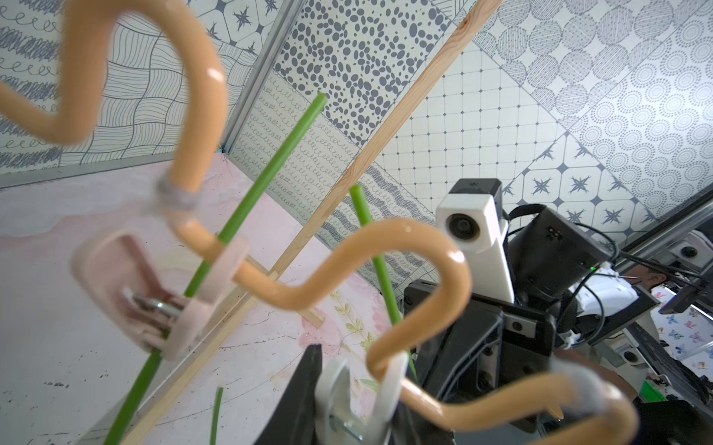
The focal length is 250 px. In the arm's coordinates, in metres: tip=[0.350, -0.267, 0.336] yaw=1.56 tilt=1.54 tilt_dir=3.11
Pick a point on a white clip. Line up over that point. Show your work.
White clip: pixel (340, 428)
Where the gripper would land: below the picture
Error right in the picture ≈ -0.014 m
Error up in the picture ≈ -0.030 m (measured parallel to the ground, though from here the point appears above the landing spot)
Picture right, in the arm's axes = (cos(yaw), sin(yaw)) = (cos(1.56), sin(1.56)) = (0.011, 1.000)
Picture up, in the arm's axes = (-sin(yaw), cos(yaw)) = (-1.000, 0.011)
Move = error right × picture right + error up × picture up = -0.014 × (0.011, 1.000) + (-0.030) × (-1.000, 0.011) = (0.030, -0.014) m
Target = tip + move = (0.350, -0.267) + (0.030, -0.014) = (0.380, -0.281) m
Length of the move = √(0.030² + (-0.014)²) = 0.033 m
Lined up to begin with (within 0.02 m)? 0.033 ≥ 0.02, so no
